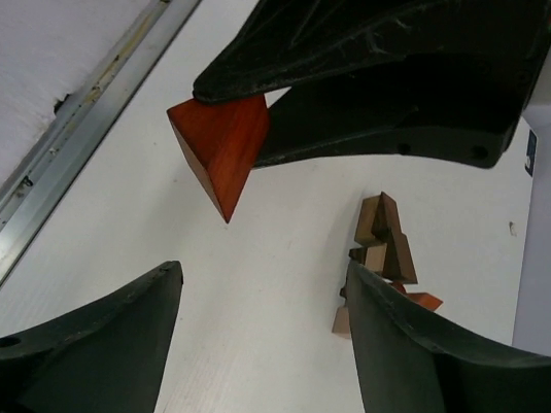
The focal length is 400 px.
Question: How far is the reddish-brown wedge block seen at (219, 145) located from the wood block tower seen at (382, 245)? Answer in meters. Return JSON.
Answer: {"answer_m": 0.346}

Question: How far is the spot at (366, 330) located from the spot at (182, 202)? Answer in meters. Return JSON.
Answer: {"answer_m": 0.288}

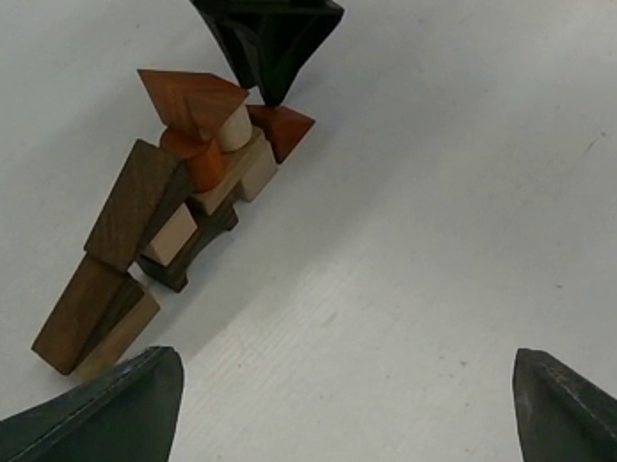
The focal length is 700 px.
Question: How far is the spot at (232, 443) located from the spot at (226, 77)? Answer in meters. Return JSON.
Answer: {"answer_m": 0.264}

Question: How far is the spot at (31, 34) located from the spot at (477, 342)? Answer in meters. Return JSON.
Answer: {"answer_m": 0.411}

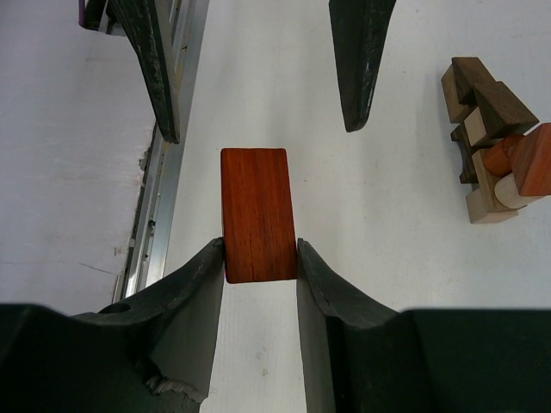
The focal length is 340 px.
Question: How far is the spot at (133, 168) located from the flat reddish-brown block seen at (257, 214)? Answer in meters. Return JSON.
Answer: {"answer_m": 0.265}

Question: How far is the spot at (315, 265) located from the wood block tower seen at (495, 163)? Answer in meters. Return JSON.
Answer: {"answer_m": 0.268}

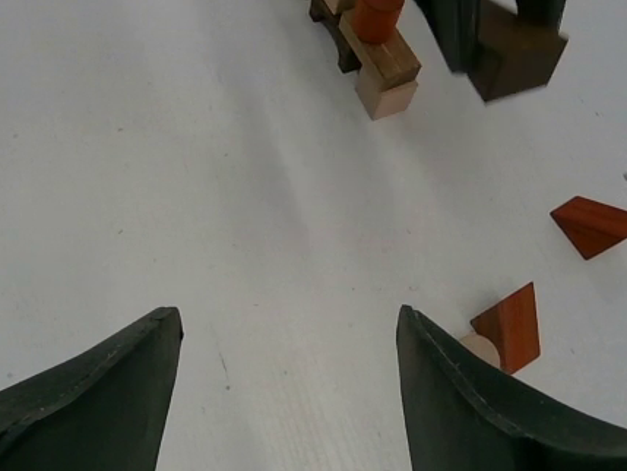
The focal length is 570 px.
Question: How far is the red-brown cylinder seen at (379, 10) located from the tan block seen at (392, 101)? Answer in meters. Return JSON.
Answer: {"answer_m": 0.065}

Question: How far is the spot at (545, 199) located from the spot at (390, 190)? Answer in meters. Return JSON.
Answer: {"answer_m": 0.115}

